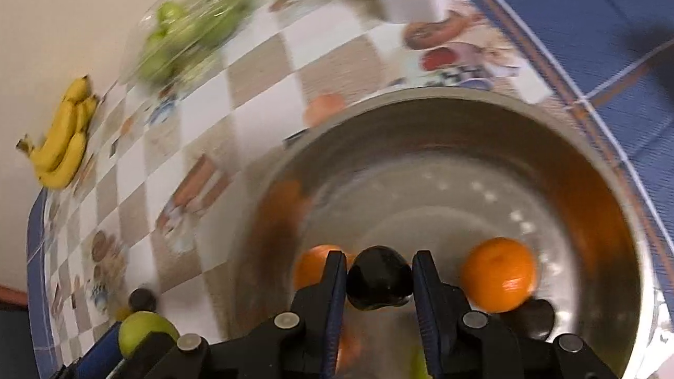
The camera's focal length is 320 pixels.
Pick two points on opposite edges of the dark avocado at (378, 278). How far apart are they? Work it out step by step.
Physical size ≈ 2.5 cm
Endpoints: (374, 246), (382, 307)
Apparent size = √((382 − 374)² + (307 − 246)²) = 62 px
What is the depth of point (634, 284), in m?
0.11
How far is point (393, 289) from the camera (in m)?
0.12
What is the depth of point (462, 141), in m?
0.18
